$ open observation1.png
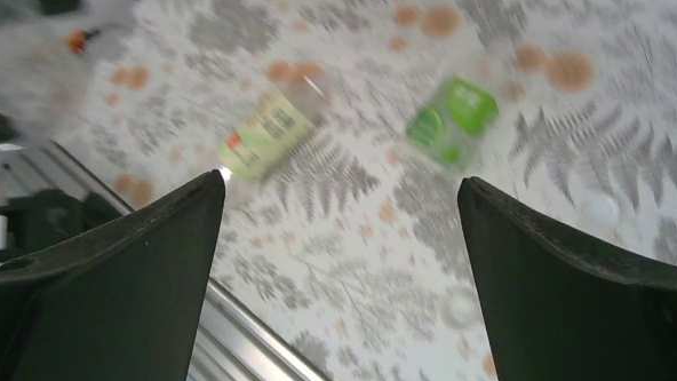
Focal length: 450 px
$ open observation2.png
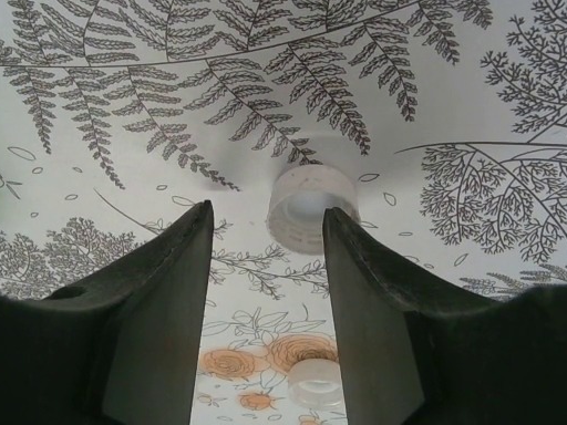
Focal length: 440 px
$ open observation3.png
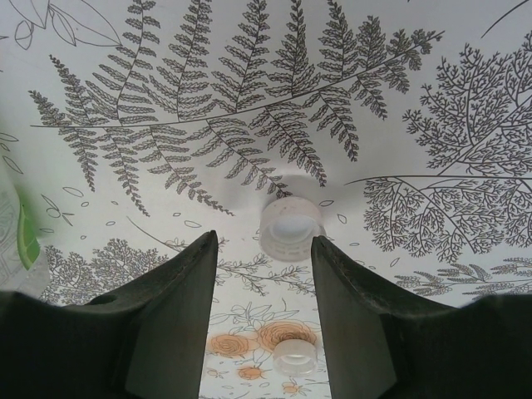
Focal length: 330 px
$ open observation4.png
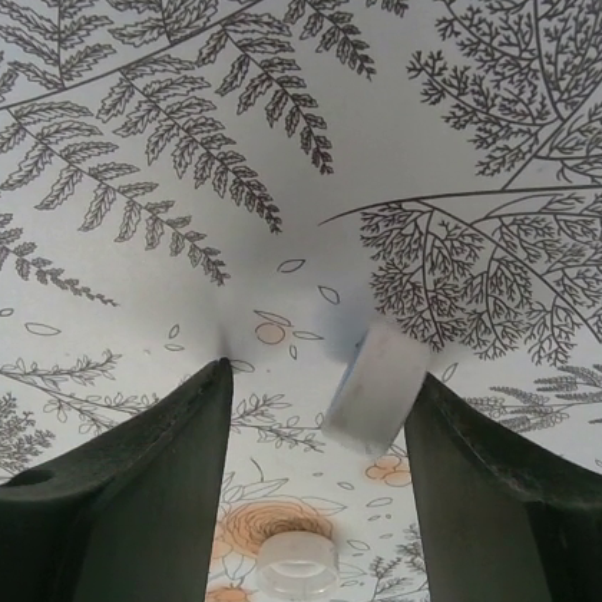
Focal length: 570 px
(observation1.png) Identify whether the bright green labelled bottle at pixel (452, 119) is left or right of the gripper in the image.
right
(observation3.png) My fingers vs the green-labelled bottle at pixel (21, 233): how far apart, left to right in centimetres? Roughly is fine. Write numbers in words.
twelve centimetres left
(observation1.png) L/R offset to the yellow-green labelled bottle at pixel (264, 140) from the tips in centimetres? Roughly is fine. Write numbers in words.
nine centimetres left
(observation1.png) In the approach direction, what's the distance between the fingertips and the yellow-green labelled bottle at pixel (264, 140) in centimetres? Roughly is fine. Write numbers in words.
twenty-two centimetres
